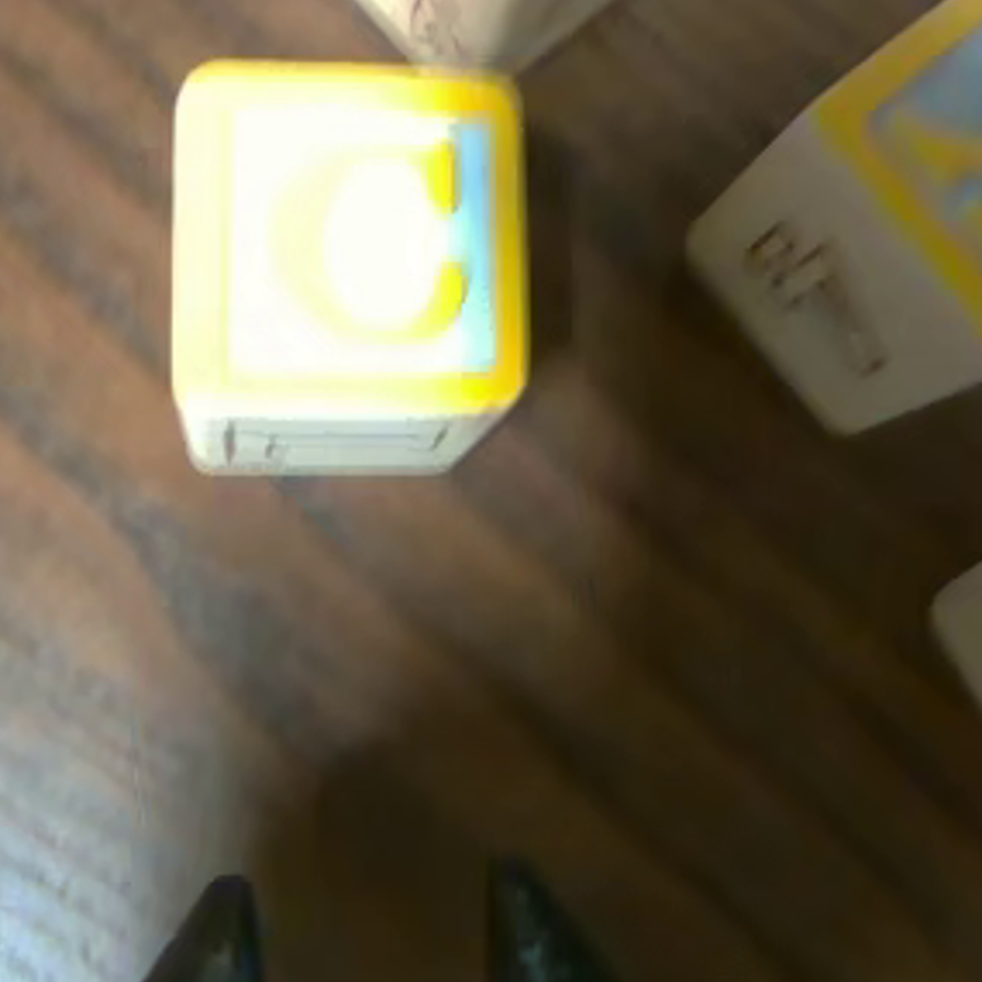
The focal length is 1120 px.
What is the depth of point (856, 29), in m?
0.133
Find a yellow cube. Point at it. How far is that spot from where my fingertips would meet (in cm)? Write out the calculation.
Where the fingertips would meet: at (337, 970), depth: about 9.5 cm
Yellow cube: at (346, 163), depth: about 9.5 cm
Ahead = object depth - fingertip depth = 9.5 - 9.5 = 0.0 cm
Right of the fingertips: about 0.1 cm
Down from the fingertips: about -6.9 cm
Straight-line distance = sqrt(ahead^2 + right^2 + down^2) = sqrt(0.0^2 + 0.1^2 + (-6.9)^2) = 6.9 cm
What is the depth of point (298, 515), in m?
0.122
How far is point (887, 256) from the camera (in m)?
0.101
